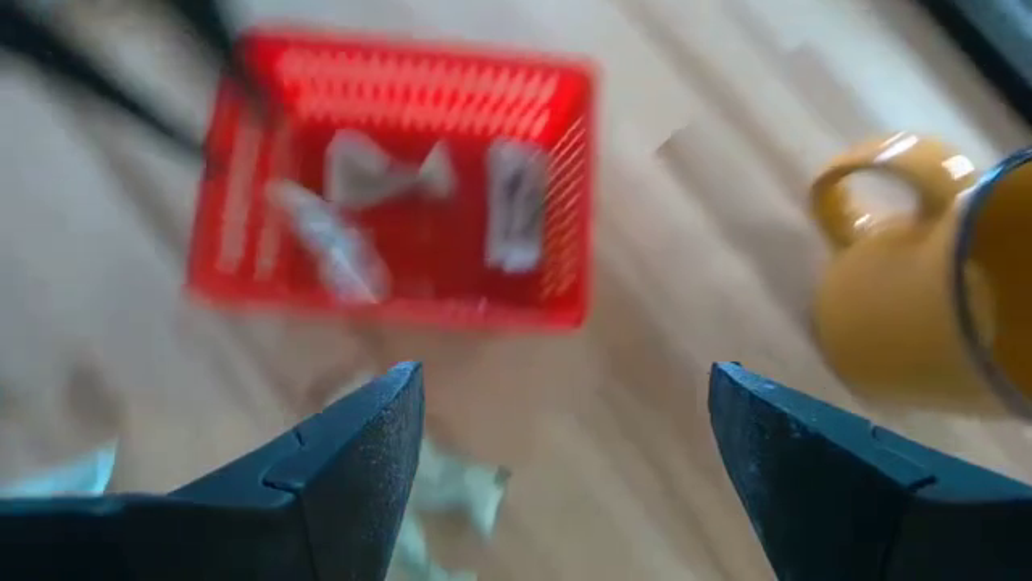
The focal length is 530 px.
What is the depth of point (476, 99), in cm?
24.0
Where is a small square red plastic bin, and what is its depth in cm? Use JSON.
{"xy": [421, 94], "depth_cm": 23.8}
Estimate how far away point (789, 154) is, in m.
0.28
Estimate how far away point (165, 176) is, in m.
0.25
